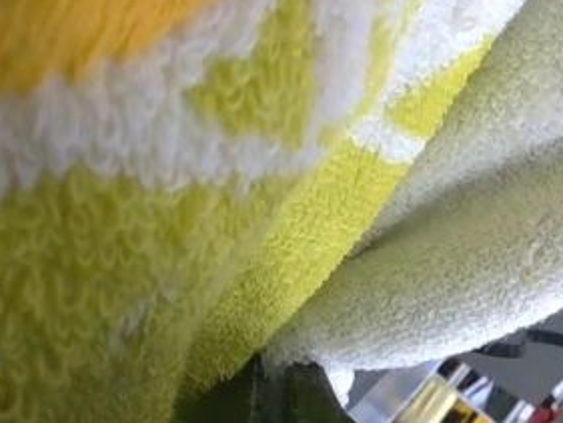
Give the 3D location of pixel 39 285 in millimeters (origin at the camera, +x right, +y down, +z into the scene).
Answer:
(-23, 7, 74)

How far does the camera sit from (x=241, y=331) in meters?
0.11

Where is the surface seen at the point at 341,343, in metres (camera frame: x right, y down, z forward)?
(0.010, 0.022, 0.128)

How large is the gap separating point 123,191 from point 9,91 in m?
0.02

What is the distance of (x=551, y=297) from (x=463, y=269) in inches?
0.58

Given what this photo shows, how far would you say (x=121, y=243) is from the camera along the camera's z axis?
7.9 centimetres

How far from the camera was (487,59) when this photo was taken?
0.398 ft

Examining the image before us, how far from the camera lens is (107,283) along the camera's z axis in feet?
0.26

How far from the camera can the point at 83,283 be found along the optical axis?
3.05 inches

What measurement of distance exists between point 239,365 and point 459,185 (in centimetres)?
4.6

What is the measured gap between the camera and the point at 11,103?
0.07 meters

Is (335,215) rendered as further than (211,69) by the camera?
Yes

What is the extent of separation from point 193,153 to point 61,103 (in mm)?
17

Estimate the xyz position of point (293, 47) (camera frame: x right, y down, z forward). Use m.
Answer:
(0.001, -0.018, 0.086)

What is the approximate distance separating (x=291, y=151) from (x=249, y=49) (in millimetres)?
16

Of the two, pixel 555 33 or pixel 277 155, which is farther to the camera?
pixel 555 33

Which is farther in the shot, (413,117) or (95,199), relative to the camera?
(413,117)

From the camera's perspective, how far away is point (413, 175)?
12.7 centimetres

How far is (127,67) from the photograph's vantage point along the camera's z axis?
71 mm

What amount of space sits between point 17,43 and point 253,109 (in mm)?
29

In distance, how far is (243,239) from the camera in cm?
9.4

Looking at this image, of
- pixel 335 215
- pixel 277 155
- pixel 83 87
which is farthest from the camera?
pixel 335 215

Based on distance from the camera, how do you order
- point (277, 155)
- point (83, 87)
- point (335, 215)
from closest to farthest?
point (83, 87) < point (277, 155) < point (335, 215)
